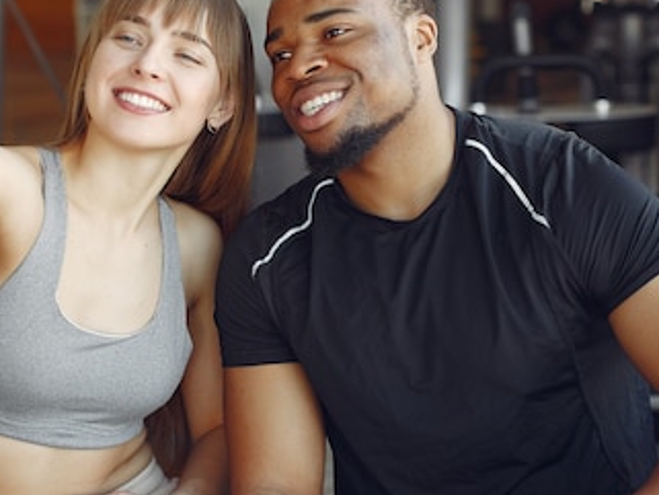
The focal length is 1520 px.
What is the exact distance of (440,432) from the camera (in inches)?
59.2

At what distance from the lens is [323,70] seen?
4.99ft

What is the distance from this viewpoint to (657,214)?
4.84 feet

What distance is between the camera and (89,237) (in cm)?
152

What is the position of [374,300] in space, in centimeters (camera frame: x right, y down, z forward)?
(4, 5, 152)

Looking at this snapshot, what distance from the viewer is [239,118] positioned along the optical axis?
165 centimetres

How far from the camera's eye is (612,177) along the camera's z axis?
150 centimetres

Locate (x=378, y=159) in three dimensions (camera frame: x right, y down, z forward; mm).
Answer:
(49, -88, 1538)

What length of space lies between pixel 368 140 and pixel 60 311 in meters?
0.35

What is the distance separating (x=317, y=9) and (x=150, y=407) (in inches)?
17.3

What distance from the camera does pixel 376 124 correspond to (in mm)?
1521

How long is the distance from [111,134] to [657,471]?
1.99ft

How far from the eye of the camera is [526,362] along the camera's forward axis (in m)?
1.49

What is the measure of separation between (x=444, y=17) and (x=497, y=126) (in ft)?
8.61

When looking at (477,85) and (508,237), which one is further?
(477,85)

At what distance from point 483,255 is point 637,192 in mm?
158

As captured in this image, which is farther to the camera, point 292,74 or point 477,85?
point 477,85

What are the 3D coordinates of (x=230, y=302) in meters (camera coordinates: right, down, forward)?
(-0.10, 0.06, 1.58)

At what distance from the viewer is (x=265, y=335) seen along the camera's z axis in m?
1.57

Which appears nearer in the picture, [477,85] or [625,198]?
[625,198]

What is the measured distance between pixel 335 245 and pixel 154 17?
0.96 ft
